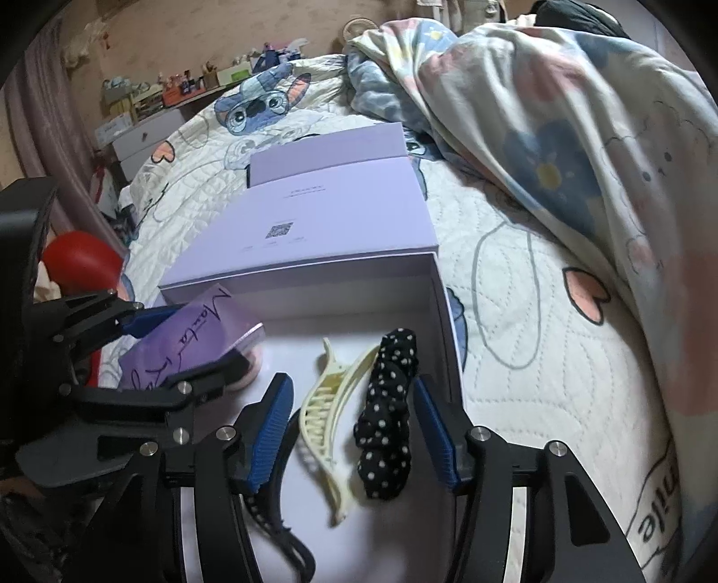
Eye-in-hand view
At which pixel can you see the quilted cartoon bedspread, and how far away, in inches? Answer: (538, 314), 7 in
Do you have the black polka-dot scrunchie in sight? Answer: Yes
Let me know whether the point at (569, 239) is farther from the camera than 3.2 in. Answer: Yes
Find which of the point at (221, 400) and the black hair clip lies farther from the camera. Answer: The point at (221, 400)
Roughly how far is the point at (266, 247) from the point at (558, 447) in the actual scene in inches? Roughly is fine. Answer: About 8 in
